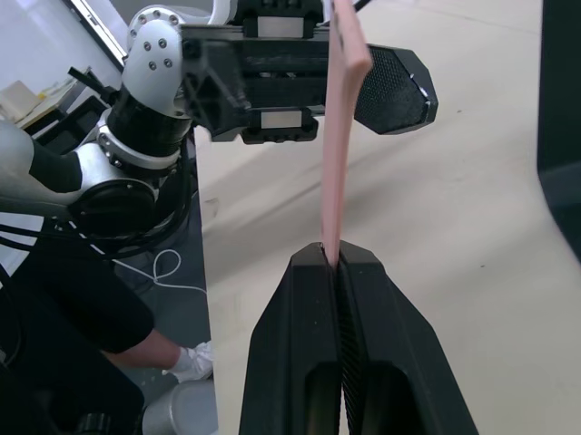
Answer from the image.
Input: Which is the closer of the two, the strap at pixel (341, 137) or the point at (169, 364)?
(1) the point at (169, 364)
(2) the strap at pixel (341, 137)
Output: 2
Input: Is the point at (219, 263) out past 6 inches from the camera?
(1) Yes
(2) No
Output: 1
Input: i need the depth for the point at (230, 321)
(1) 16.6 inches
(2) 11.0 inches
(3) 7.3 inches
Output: 2
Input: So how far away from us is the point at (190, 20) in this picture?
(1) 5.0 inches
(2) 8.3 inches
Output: 2
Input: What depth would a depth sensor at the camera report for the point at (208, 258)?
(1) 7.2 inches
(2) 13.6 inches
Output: 2
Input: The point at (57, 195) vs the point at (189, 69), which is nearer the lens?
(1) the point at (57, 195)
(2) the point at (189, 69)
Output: 2
